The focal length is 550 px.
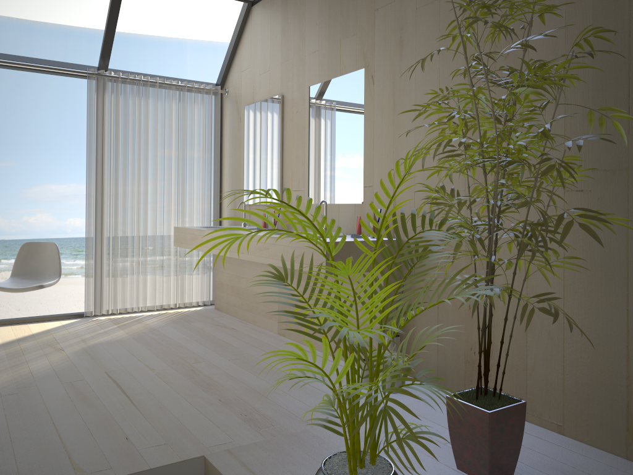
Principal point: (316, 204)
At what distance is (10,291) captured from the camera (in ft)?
12.5

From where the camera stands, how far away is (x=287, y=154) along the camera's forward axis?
14.0ft

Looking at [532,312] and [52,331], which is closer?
[532,312]

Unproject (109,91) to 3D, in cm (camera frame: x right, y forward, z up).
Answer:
(-176, 466, 96)

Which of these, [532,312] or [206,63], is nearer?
[532,312]

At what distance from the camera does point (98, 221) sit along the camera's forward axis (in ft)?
15.2

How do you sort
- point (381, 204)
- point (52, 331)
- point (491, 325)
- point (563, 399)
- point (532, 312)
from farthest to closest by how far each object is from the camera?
point (52, 331) > point (563, 399) > point (491, 325) > point (532, 312) > point (381, 204)

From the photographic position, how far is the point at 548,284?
2.38 m

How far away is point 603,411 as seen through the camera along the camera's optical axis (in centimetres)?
217

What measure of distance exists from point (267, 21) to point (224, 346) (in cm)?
264

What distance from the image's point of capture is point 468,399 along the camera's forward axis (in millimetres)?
1962

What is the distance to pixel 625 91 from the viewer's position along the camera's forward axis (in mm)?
2118

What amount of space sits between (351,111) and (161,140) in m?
2.09

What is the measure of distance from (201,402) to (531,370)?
1557 millimetres

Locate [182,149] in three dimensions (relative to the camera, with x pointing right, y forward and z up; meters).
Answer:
(-1.24, 5.05, 0.50)

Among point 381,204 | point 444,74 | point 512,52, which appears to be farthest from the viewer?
point 444,74

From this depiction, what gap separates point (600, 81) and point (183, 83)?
3.76 meters

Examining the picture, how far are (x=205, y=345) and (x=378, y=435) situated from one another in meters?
2.38

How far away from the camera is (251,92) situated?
15.8ft

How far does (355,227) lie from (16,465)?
2099 millimetres

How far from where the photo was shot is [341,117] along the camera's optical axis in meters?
3.69

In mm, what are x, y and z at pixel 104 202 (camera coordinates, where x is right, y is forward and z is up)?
(-1811, 4682, 18)

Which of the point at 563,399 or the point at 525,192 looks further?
the point at 563,399
